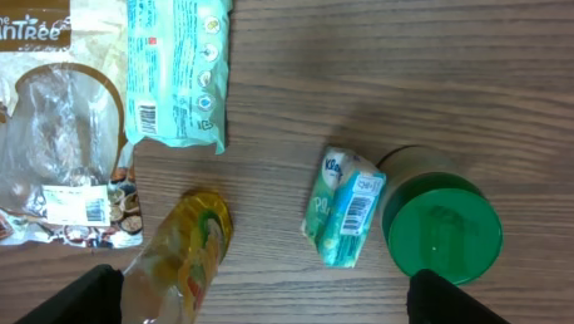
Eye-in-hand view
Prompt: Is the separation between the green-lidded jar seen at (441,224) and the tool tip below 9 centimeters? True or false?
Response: False.

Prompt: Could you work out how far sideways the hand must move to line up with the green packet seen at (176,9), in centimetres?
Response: Left: 6.7 centimeters.

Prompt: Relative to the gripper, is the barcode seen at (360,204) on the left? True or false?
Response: False.

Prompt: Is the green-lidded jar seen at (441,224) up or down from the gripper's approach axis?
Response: Down.

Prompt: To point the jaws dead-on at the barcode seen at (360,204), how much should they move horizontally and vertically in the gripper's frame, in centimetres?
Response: Right: 5.6 centimeters; down: 8.2 centimeters.

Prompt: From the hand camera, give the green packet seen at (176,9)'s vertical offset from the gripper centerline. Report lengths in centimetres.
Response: Up: 3.7 centimeters.

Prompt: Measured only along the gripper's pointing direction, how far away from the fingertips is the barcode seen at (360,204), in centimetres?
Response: Around 15.9 centimeters.

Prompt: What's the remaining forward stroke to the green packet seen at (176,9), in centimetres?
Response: Around 21.0 centimeters.

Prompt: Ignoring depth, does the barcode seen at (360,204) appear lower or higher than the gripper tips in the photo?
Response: Higher.

